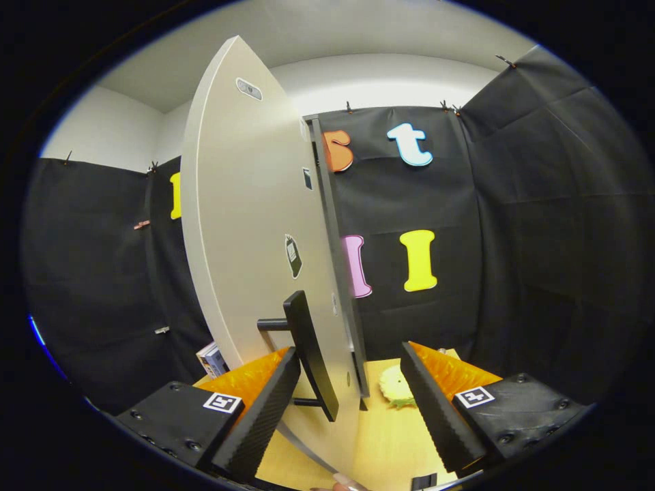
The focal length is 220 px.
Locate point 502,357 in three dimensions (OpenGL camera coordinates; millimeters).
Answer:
(856, -638, -713)

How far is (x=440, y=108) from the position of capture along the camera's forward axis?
0.822 meters

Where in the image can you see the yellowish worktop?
[389,443]

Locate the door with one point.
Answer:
[246, 232]

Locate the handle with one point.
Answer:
(311, 354)

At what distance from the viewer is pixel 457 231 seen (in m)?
0.916

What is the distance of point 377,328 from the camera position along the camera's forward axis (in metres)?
1.009

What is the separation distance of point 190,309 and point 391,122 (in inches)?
59.77

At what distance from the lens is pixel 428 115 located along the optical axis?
0.857m

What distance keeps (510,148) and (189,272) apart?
164.8cm

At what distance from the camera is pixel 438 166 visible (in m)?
0.900

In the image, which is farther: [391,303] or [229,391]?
[391,303]

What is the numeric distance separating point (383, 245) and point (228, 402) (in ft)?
3.186

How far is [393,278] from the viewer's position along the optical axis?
0.989 m

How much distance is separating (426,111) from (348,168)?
553mm

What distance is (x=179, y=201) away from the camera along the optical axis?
40.30 inches

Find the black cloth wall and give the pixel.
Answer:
(540,239)

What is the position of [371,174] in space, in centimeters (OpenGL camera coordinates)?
(19.6, 37.3, -96.6)

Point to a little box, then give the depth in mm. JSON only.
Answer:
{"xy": [212, 359], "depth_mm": 626}

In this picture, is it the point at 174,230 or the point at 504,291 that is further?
the point at 174,230

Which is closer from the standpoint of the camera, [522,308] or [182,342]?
[522,308]

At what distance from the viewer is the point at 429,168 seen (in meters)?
0.911
